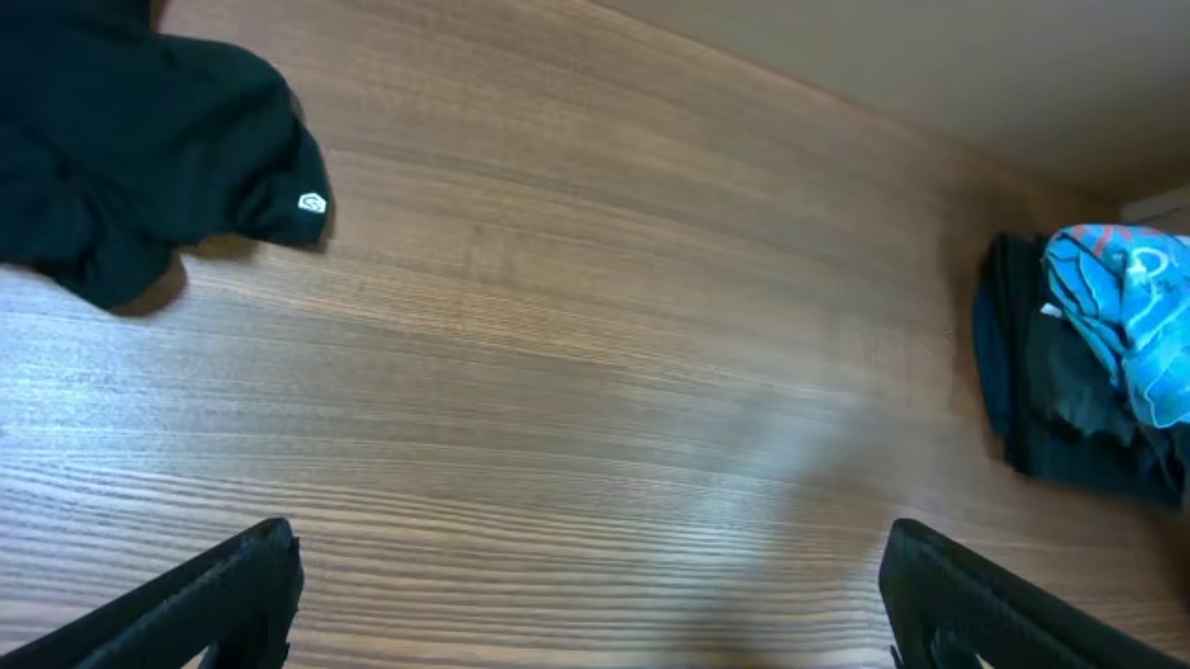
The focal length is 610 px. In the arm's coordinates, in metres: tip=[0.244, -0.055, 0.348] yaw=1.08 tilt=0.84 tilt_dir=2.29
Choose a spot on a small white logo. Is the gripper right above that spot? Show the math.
Small white logo: at (311, 201)
Going straight down, the gripper lands at: (403, 532)
Gap right in the picture ≈ -0.092 m
Gap up in the picture ≈ 0.231 m
Picture right, in the arm's axes = (cos(yaw), sin(yaw)) = (cos(1.08), sin(1.08)) = (0.471, 0.882)
Picture up, in the arm's axes = (-sin(yaw), cos(yaw)) = (-0.882, 0.471)
Move = gap right × picture right + gap up × picture up = -0.092 × (0.471, 0.882) + 0.231 × (-0.882, 0.471) = (-0.247, 0.028) m
Target = tip + move = (0.244, -0.055) + (-0.247, 0.028) = (-0.003, -0.027) m
Distance to move = √((-0.247)² + 0.028²) = 0.249 m
Lined up (within 0.02 m)? 0.249 ≥ 0.02, so no
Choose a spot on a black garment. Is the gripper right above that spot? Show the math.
Black garment: at (158, 151)
Going straight down, the gripper lands at: (403, 532)
Gap right in the picture ≈ -0.183 m
Gap up in the picture ≈ 0.233 m
Picture right, in the arm's axes = (cos(yaw), sin(yaw)) = (cos(1.08), sin(1.08)) = (0.471, 0.882)
Picture up, in the arm's axes = (-sin(yaw), cos(yaw)) = (-0.882, 0.471)
Move = gap right × picture right + gap up × picture up = -0.183 × (0.471, 0.882) + 0.233 × (-0.882, 0.471) = (-0.292, -0.052) m
Target = tip + move = (0.244, -0.055) + (-0.292, -0.052) = (-0.048, -0.107) m
Distance to move = √((-0.292)² + (-0.052)²) = 0.297 m
Lined up (within 0.02 m)? 0.297 ≥ 0.02, so no
